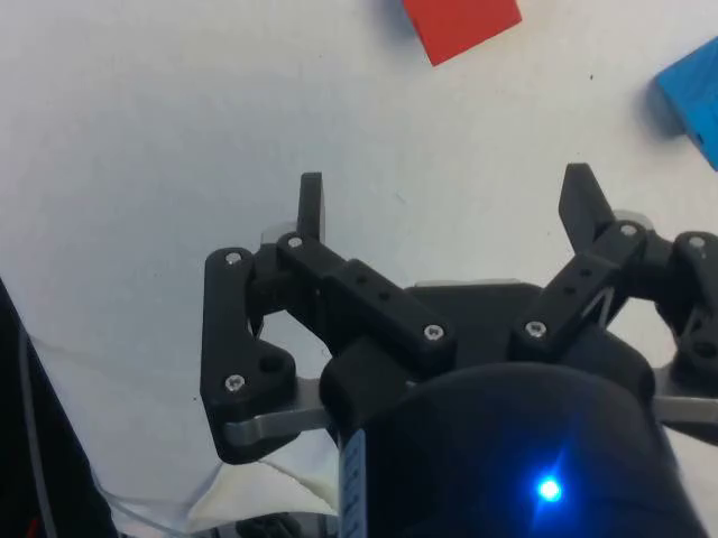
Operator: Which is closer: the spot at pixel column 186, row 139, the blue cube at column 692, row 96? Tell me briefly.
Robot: the blue cube at column 692, row 96
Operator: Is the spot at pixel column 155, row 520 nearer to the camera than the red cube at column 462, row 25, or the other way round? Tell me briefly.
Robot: I'd say the red cube at column 462, row 25.
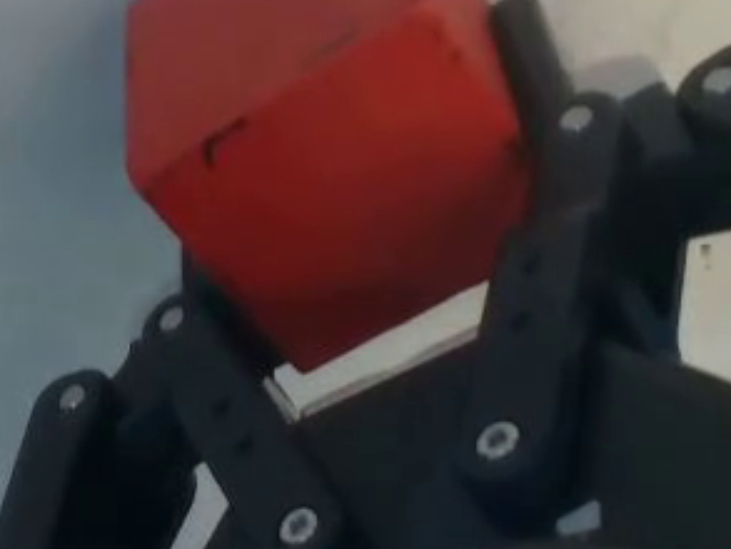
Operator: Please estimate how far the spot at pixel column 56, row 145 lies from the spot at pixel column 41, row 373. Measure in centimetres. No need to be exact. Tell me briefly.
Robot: approx 6 centimeters
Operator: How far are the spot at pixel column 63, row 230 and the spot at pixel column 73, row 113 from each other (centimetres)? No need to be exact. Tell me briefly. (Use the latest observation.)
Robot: It comes to 3 centimeters.
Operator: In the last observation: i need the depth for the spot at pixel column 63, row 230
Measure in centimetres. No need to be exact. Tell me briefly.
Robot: Estimated at 30 centimeters.
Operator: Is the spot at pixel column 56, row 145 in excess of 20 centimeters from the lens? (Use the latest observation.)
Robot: Yes
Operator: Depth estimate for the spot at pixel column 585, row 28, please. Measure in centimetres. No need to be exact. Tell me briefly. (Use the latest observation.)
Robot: It's roughly 29 centimeters from the lens.
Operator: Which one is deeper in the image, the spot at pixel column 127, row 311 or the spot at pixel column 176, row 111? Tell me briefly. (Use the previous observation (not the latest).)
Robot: It's the spot at pixel column 127, row 311.
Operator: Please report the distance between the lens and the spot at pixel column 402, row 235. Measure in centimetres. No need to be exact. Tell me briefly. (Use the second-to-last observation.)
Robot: I'd say 49 centimeters.
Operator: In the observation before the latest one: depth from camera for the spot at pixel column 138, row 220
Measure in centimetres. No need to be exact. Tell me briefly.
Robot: Roughly 48 centimeters.
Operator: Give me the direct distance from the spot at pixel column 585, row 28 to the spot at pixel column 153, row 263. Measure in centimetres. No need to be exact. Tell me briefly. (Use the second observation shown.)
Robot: Estimated: 10 centimeters.
